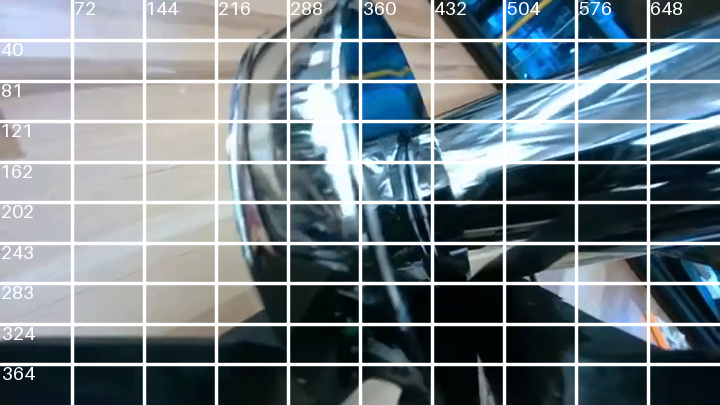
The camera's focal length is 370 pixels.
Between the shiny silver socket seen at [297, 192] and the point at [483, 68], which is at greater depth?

I think the point at [483, 68].

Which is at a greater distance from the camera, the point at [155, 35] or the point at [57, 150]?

The more distant is the point at [155, 35].

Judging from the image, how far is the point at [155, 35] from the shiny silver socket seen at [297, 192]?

~0.173m

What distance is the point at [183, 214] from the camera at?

Its depth is about 0.148m.

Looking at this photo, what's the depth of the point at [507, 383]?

Roughly 0.075m from the viewpoint.

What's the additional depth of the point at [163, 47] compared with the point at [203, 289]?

0.050m, approximately.

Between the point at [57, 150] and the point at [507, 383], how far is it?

Straight line: 0.162m.

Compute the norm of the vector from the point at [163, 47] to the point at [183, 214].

Straight line: 0.098m.

